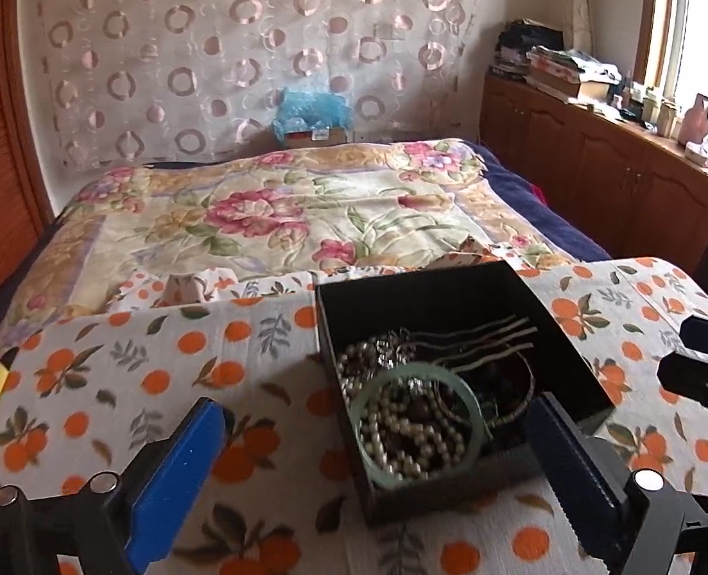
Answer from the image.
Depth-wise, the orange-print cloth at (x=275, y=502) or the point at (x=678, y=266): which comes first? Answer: the orange-print cloth at (x=275, y=502)
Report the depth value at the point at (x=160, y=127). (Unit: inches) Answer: 66.2 in
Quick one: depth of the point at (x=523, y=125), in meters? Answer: 1.724 m
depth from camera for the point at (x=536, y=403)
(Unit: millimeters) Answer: 102 mm
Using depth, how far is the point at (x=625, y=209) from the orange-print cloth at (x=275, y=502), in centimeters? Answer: 154.7 cm
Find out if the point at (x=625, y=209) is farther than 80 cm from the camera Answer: yes
